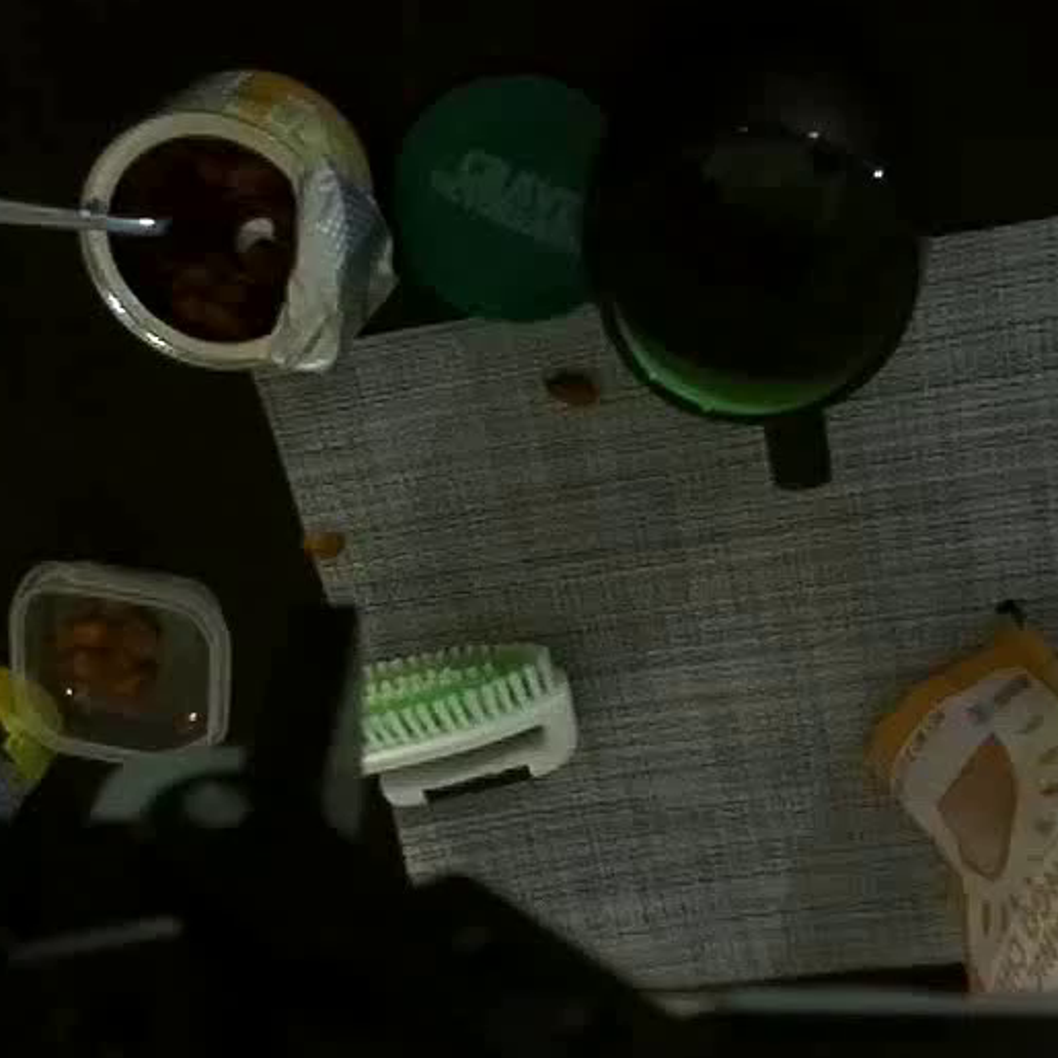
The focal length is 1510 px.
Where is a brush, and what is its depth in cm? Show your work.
Pixel: (481, 722)
Opposite edges: (452, 647), (477, 783)
Span in pixels = √((477 − 452)² + (783 − 647)²) = 138 px
Physical span ≈ 5.9 cm
Distance = focal length × physical span ÷ span in pixels = 1510 × 5.9 ÷ 138 = 64.6 cm
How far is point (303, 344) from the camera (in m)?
0.490
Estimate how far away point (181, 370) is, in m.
0.575
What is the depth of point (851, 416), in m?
0.544
